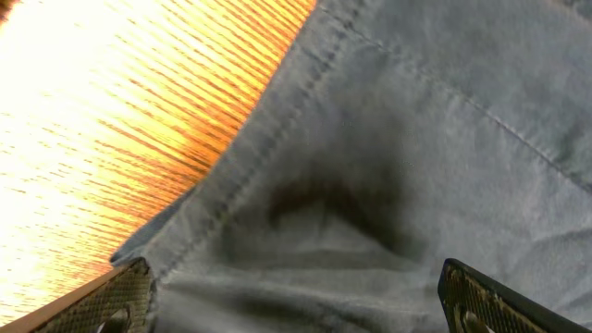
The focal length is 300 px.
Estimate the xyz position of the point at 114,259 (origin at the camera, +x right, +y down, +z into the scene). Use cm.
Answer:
(-5.9, 3.0, 9.6)

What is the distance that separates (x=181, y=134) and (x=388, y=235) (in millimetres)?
95

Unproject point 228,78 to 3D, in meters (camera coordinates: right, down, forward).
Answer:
(-0.022, -0.028, 0.096)

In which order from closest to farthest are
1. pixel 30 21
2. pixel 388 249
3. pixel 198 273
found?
pixel 30 21
pixel 198 273
pixel 388 249

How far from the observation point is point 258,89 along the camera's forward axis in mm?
100

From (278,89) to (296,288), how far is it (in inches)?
3.12

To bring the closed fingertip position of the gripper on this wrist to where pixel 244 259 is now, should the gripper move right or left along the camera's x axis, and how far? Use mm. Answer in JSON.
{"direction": "left", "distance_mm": 19}

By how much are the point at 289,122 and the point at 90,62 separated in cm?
6.1

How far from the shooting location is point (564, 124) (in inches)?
6.01

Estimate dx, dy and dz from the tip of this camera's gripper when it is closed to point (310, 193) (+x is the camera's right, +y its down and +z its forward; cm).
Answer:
(0.6, -2.4, 2.0)

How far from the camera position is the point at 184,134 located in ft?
0.312

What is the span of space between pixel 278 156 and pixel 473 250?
4.73 inches

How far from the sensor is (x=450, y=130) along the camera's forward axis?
0.131 m

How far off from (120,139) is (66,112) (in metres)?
0.015

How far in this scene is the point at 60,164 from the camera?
0.085 meters

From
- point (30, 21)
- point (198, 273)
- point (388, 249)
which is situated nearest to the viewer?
point (30, 21)

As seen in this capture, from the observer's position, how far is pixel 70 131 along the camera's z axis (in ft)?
0.277

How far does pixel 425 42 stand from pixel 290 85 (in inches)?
2.29

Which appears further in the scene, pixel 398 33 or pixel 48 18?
pixel 398 33

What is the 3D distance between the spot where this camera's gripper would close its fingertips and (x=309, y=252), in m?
0.028

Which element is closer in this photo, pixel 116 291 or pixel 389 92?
pixel 116 291

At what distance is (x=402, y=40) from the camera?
0.373 feet

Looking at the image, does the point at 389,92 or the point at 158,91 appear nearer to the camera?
the point at 158,91

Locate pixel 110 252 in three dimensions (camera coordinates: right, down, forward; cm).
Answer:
(-6.0, 2.7, 9.5)

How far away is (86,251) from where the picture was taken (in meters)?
0.093

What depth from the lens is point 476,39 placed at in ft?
0.410

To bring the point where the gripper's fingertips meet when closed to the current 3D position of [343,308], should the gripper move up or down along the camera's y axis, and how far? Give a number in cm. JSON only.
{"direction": "down", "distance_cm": 3.0}
